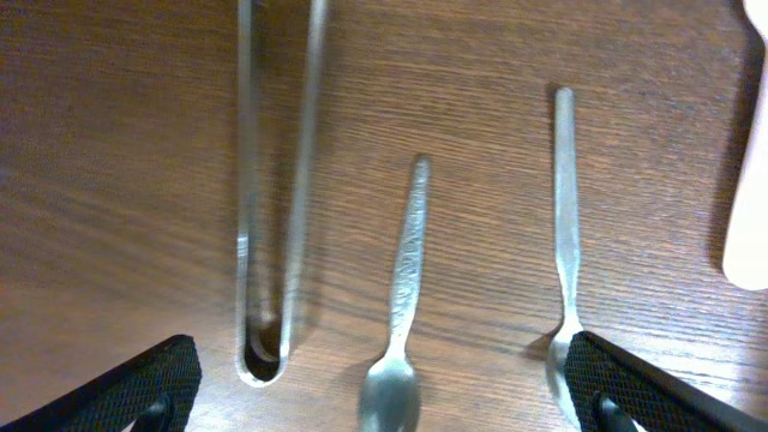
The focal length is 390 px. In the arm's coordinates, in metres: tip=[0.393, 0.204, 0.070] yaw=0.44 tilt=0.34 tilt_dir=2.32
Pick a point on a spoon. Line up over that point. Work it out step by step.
Spoon: pixel (567, 191)
Going straight down, the gripper lands at: (402, 270)
Error right in the image ≈ 0.068 m
Error up in the image ≈ 0.037 m
Image right, in the arm's axes = (cos(yaw), sin(yaw)) = (cos(0.44), sin(0.44)) = (0.905, 0.426)
Image up, in the arm's axes = (-sin(yaw), cos(yaw)) = (-0.426, 0.905)
Move = error right * image right + error up * image up = 0.068 * (0.905, 0.426) + 0.037 * (-0.426, 0.905) = (0.046, 0.062) m
Target = tip + move = (0.393, 0.204) + (0.046, 0.062) = (0.439, 0.266) m
Length of the move = sqrt(0.046^2 + 0.062^2) = 0.077 m
Lined up to begin with (within 0.02 m)? 0.077 >= 0.02, so no
